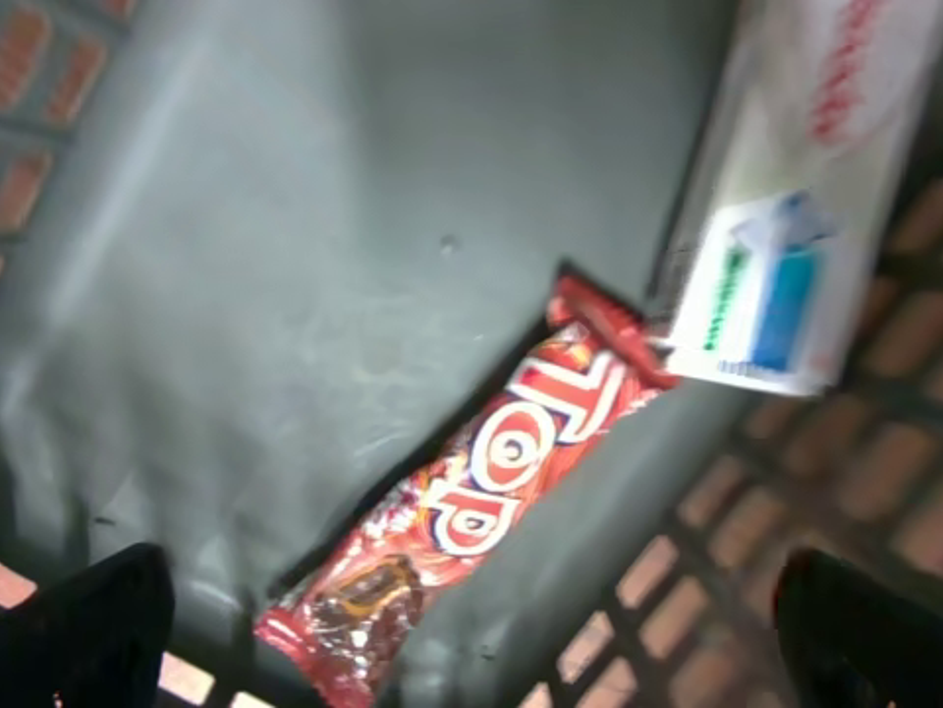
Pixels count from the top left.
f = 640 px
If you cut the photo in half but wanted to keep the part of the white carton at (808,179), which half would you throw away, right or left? Left
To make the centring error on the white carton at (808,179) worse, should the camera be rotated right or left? Left
